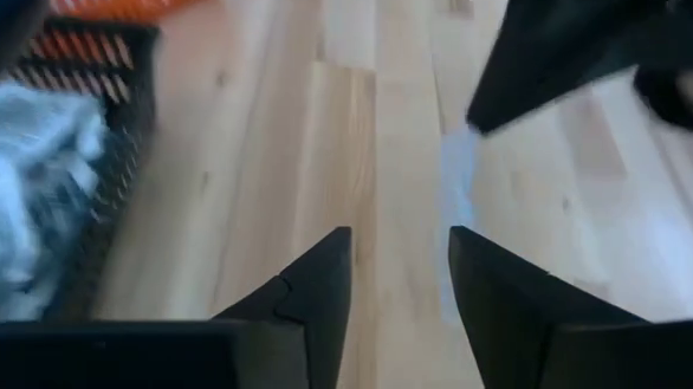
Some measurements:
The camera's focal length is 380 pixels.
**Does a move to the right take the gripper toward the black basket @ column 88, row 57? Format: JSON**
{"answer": false}

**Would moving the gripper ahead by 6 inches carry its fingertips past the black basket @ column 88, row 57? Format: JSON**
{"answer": true}

